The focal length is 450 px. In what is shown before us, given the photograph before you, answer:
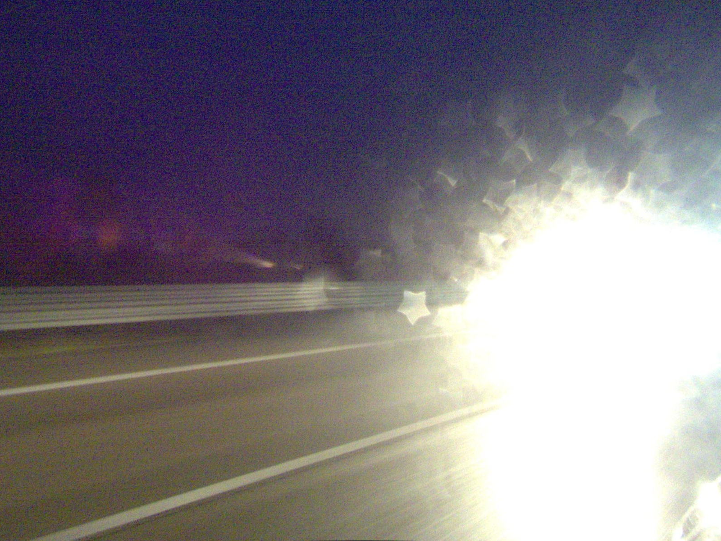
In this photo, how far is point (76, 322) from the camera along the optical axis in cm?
862

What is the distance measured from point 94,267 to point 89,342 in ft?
158

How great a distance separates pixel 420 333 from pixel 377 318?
294cm

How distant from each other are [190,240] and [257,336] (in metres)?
58.8

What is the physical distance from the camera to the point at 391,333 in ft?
33.3

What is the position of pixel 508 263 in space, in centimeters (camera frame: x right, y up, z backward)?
(2608, 106, -7868)

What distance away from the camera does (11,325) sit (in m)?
8.02

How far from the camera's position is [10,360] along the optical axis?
7293 millimetres

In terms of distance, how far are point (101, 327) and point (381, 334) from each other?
6539 millimetres

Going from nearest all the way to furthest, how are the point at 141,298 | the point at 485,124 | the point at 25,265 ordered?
the point at 485,124
the point at 141,298
the point at 25,265

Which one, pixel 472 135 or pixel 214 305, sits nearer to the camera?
pixel 472 135

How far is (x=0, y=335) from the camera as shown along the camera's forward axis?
30.0 ft

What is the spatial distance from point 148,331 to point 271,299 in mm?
2851

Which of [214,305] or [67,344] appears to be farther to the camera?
[214,305]

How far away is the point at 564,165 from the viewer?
8.47ft

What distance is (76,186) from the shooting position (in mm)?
49527

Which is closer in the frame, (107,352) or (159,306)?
(107,352)

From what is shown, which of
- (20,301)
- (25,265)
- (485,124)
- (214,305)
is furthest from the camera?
(25,265)

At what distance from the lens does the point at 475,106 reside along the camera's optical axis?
1.07 m

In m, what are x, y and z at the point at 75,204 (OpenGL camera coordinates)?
(-31.91, 7.09, -50.35)

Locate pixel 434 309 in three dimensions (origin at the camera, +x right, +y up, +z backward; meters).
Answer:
(2.48, -1.24, -14.87)

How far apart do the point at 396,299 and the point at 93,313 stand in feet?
26.5

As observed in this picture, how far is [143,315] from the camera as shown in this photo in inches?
370
